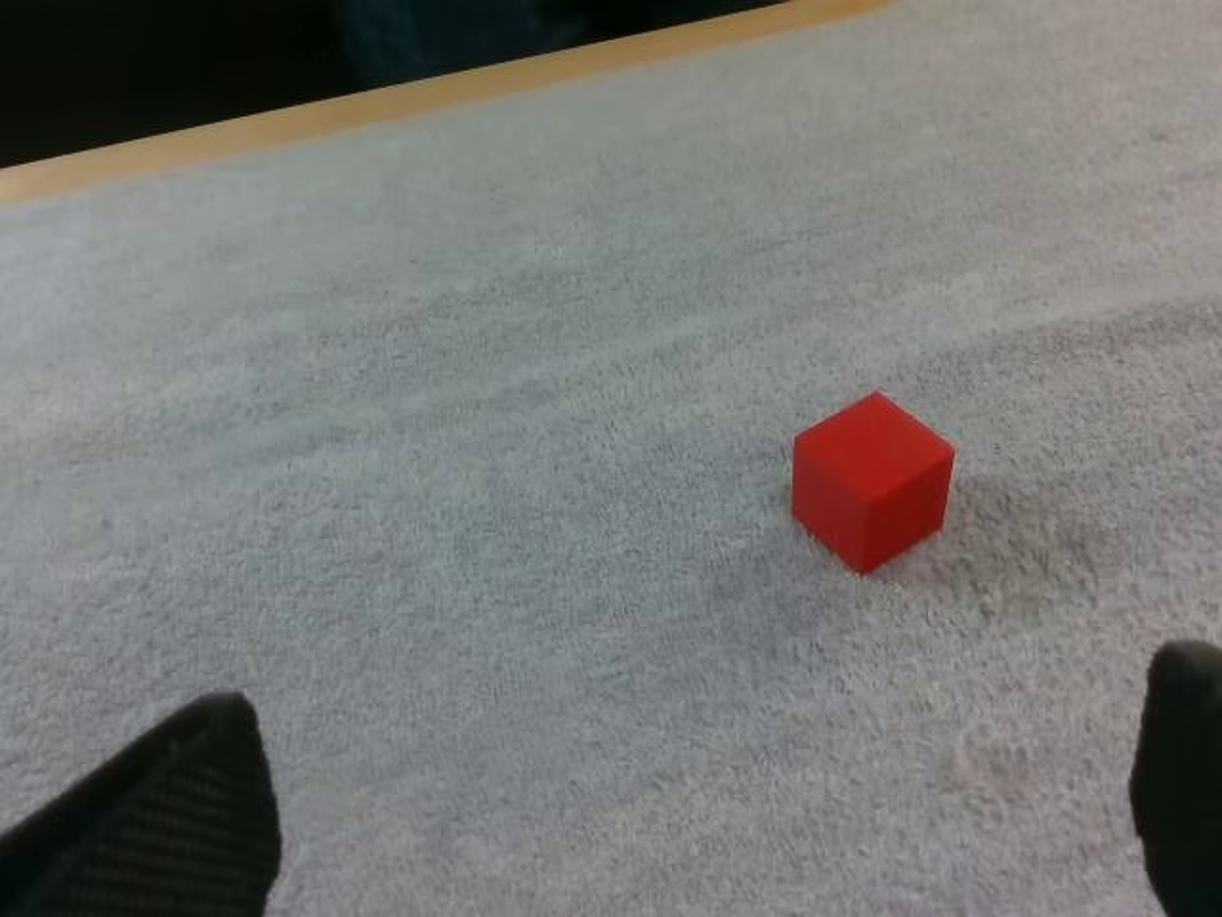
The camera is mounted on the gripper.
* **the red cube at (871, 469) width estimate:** 6 centimeters.
